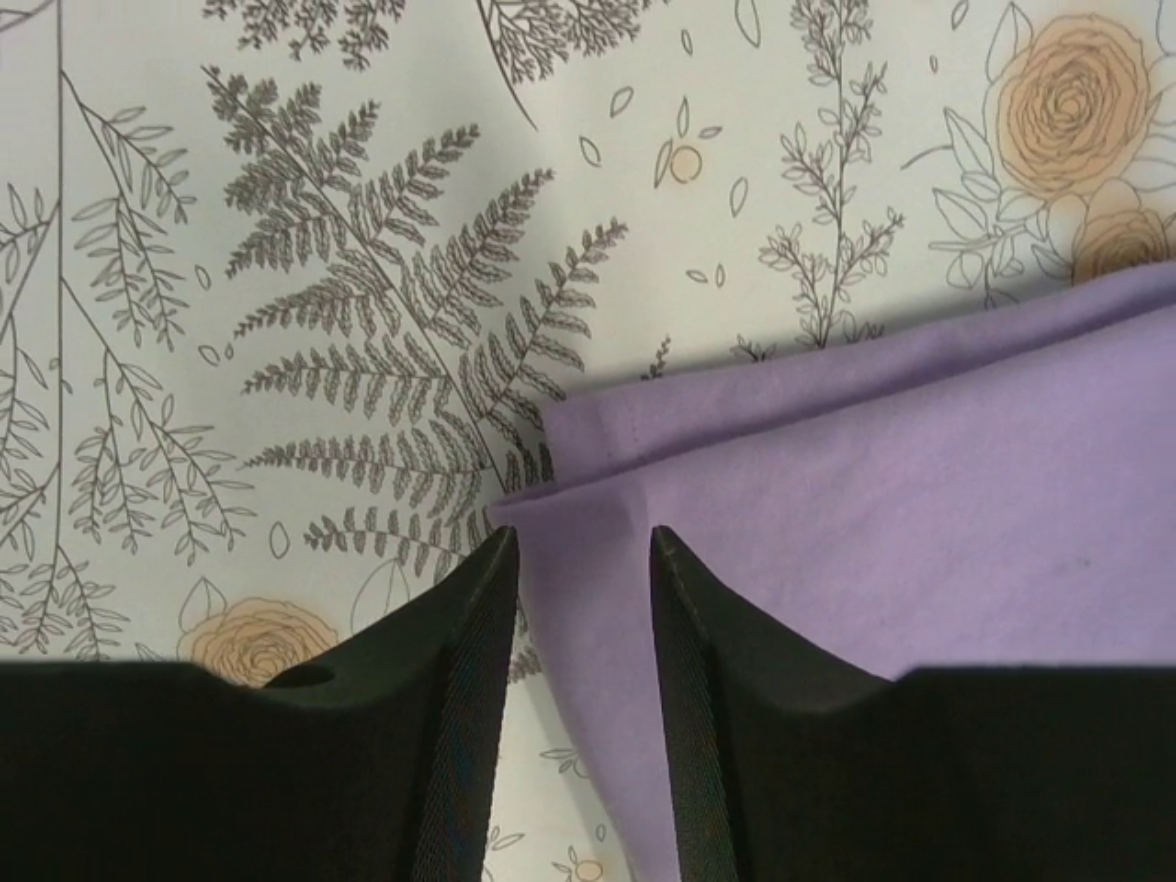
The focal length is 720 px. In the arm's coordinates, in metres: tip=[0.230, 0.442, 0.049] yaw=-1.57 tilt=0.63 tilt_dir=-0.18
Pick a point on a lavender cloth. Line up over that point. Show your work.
Lavender cloth: pixel (945, 491)
Where the gripper would land: (575, 520)
Error right in the picture ≈ 0.085 m
Error up in the picture ≈ 0.005 m
Picture right, in the arm's axes = (cos(yaw), sin(yaw)) = (cos(-1.57), sin(-1.57)) = (0.001, -1.000)
Picture up, in the arm's axes = (-sin(yaw), cos(yaw)) = (1.000, 0.001)
Move = error right × picture right + error up × picture up = 0.085 × (0.001, -1.000) + 0.005 × (1.000, 0.001) = (0.005, -0.085) m
New position = tip + move = (0.230, 0.442) + (0.005, -0.085) = (0.235, 0.357) m
Distance to move = √(0.005² + (-0.085)²) = 0.085 m
Already lined up (within 0.02 m)? 0.085 ≥ 0.02, so no
